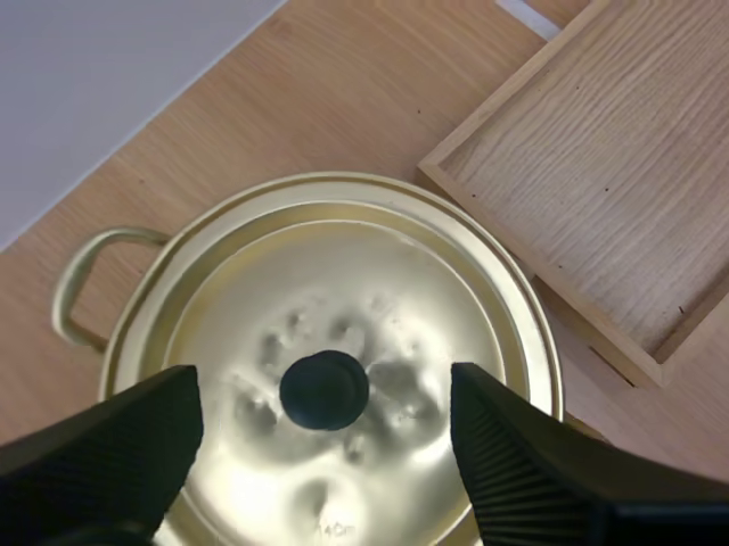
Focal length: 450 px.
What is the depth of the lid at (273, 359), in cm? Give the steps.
Physical size ~ 16.8 cm
Opposite edges: (107, 359), (556, 359)
Size in pixels = 556 - 107 = 449 px
Distance from the camera = focal length * physical size / size in pixels = 450 * 16.8 / 449 = 16.8 cm
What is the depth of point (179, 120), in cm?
27.1
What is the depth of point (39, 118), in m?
0.276
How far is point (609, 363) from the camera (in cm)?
22.8
